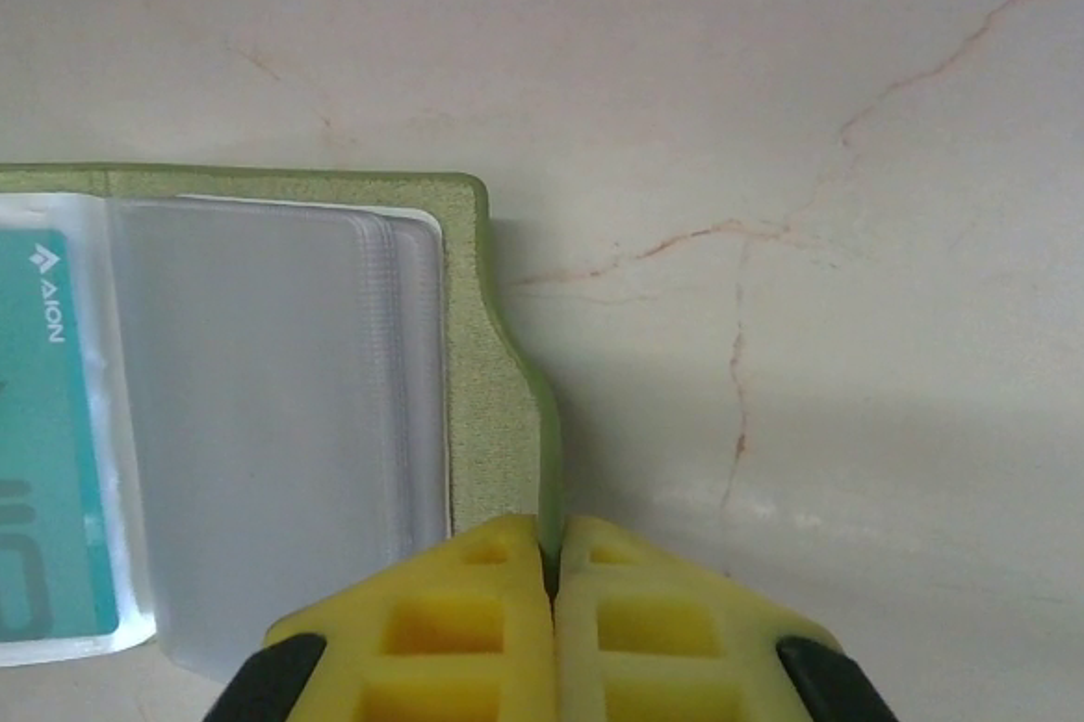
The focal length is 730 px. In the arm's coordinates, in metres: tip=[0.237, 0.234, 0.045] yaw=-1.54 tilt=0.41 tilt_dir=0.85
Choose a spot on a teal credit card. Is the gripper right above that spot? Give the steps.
Teal credit card: pixel (32, 572)
Spot straight below the gripper: (609, 458)
Offset right in the picture ≈ -0.113 m
Offset up in the picture ≈ -0.033 m
Picture right, in the arm's axes = (cos(yaw), sin(yaw)) = (cos(-1.54), sin(-1.54)) = (0.031, -1.000)
Picture up, in the arm's axes = (-sin(yaw), cos(yaw)) = (1.000, 0.031)
Move = offset right × picture right + offset up × picture up = -0.113 × (0.031, -1.000) + (-0.033) × (1.000, 0.031) = (-0.037, 0.112) m
New position = tip + move = (0.237, 0.234) + (-0.037, 0.112) = (0.200, 0.346) m
Distance to move = √((-0.037)² + 0.112²) = 0.118 m
Lined up (within 0.02 m)? 0.118 ≥ 0.02, so no
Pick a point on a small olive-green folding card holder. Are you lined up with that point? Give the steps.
Small olive-green folding card holder: pixel (218, 314)
Spot straight below the gripper: (609, 458)
Offset right in the picture ≈ -0.068 m
Offset up in the picture ≈ 0.023 m
Picture right, in the arm's axes = (cos(yaw), sin(yaw)) = (cos(-1.54), sin(-1.54)) = (0.031, -1.000)
Picture up, in the arm's axes = (-sin(yaw), cos(yaw)) = (1.000, 0.031)
Move = offset right × picture right + offset up × picture up = -0.068 × (0.031, -1.000) + 0.023 × (1.000, 0.031) = (0.021, 0.069) m
New position = tip + move = (0.237, 0.234) + (0.021, 0.069) = (0.258, 0.303) m
Distance to move = √(0.021² + 0.069²) = 0.072 m
Lined up (within 0.02 m)? 0.072 ≥ 0.02, so no
